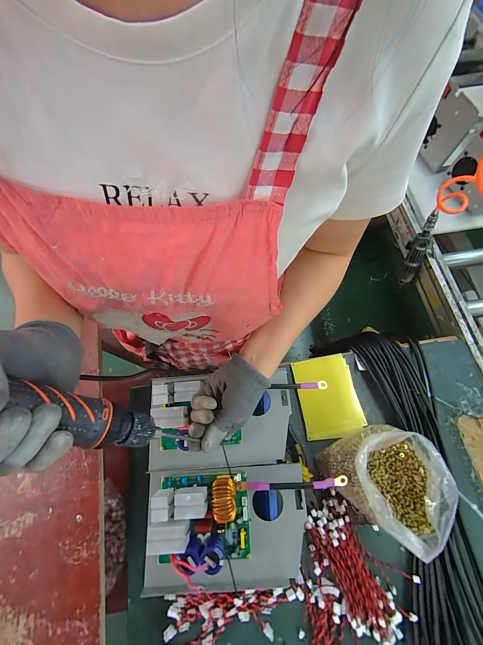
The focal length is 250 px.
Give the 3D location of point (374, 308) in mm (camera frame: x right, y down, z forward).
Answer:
(720, -74, 1346)

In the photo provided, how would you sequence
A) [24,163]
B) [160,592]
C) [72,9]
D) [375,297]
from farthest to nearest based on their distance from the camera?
1. [375,297]
2. [160,592]
3. [24,163]
4. [72,9]

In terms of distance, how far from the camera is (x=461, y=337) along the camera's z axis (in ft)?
1.98

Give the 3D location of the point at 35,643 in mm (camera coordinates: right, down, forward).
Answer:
(-326, 507, 395)

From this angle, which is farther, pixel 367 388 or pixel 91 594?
pixel 367 388

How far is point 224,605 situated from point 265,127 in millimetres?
674

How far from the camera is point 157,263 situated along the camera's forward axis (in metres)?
0.21

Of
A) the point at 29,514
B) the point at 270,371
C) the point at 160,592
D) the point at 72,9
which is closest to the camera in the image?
the point at 72,9

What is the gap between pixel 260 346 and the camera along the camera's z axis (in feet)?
1.12

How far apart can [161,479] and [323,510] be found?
315 mm

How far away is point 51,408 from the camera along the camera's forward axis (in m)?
0.17

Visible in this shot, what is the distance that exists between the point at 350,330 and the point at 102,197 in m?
1.37

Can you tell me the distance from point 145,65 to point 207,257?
115 millimetres

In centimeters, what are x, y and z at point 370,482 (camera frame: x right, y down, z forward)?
(21.2, 26.3, 41.1)

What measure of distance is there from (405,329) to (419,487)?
2.951ft

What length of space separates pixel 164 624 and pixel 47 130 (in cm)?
71.6

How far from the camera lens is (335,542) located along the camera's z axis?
459mm

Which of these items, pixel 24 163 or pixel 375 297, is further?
pixel 375 297

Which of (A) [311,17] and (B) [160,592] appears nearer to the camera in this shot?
(A) [311,17]

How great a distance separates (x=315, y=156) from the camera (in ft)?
0.54

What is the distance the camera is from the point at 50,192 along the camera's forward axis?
177 millimetres

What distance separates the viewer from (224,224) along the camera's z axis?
7.54 inches

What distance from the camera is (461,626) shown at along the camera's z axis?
42.6 centimetres
